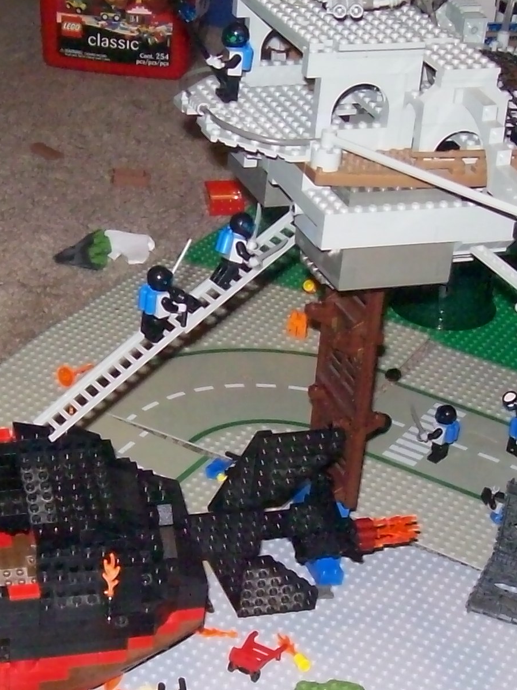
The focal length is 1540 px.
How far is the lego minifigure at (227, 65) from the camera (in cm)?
85.0
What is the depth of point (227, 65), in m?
0.84
